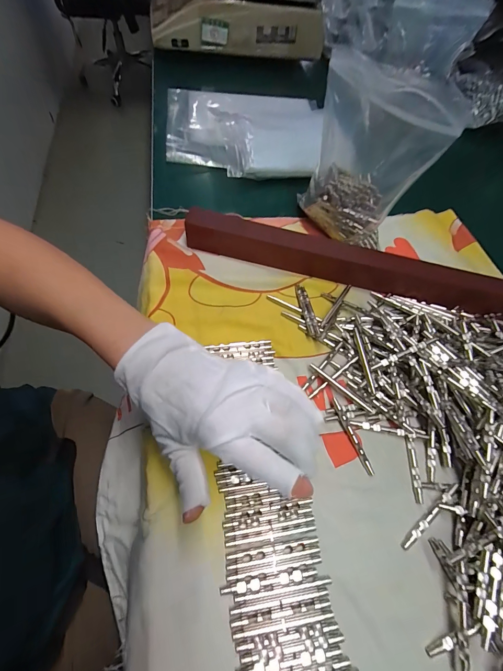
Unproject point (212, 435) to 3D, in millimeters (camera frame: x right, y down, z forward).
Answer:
(-25, 62, 183)

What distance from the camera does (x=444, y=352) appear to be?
274mm

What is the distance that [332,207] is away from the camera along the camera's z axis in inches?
13.52

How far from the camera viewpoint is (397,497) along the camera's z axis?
0.793 feet

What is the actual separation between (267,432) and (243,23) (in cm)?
71.2

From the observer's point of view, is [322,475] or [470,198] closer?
[322,475]

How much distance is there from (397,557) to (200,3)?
2.619 ft

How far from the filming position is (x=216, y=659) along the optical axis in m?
0.187

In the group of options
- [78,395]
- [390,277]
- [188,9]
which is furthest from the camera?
[188,9]

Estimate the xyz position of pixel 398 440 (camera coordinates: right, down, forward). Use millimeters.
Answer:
(131, 94, 263)

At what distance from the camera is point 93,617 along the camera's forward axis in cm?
31.9

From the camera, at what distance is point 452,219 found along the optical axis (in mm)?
412

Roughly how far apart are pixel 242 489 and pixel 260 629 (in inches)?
3.27

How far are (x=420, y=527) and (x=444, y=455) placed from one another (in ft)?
0.209

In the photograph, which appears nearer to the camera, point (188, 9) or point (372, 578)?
point (372, 578)

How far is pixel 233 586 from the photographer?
0.667 feet

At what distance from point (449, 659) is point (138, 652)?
207 millimetres

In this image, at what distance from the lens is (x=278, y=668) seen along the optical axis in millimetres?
186

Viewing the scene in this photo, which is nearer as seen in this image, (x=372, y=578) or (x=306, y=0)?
(x=372, y=578)

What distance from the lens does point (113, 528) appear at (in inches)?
11.30

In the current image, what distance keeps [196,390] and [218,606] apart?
0.147 m

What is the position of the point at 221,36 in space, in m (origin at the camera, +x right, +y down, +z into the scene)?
(-0.054, -0.545, 0.537)

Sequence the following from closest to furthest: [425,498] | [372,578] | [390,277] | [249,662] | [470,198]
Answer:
[249,662] < [372,578] < [425,498] < [390,277] < [470,198]
